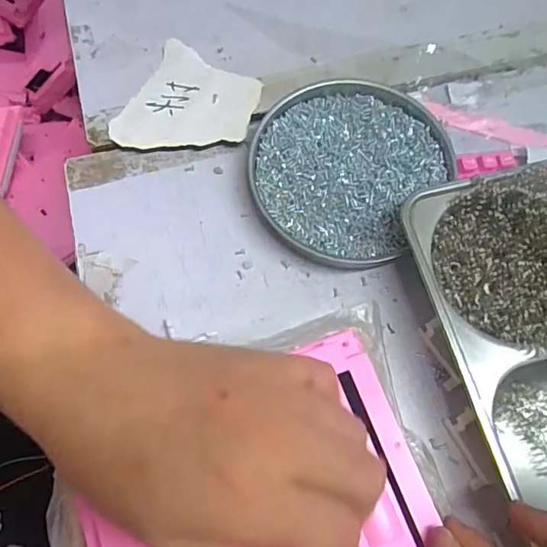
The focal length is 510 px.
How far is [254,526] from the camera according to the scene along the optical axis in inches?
6.62

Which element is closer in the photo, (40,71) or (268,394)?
(268,394)

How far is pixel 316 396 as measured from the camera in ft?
0.68

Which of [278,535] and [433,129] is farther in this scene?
[433,129]

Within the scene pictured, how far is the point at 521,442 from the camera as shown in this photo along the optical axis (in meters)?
0.30

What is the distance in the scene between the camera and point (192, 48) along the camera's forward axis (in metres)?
0.39

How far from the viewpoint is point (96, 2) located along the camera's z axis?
16.02 inches

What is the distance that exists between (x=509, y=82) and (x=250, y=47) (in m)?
0.20

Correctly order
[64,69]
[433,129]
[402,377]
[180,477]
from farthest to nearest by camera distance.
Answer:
[64,69] → [433,129] → [402,377] → [180,477]

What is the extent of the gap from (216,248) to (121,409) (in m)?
0.18

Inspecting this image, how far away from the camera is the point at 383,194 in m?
0.35

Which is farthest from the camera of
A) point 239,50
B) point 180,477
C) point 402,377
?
point 239,50

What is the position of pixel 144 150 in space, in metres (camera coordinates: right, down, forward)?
(-0.092, -0.088, 0.364)

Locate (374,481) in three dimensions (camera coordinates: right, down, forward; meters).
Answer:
(0.038, 0.078, 0.192)

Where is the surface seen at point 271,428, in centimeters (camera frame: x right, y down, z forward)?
(-0.1, 5.6, 18.2)

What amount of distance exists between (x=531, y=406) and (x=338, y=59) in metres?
0.28

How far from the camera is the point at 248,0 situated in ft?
1.35

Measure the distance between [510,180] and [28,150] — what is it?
71.3 cm

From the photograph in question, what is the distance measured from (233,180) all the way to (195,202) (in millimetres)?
31

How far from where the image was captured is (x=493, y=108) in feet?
1.26

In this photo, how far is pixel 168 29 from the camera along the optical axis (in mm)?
402

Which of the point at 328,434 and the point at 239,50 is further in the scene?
the point at 239,50

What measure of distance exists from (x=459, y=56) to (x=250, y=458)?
354mm
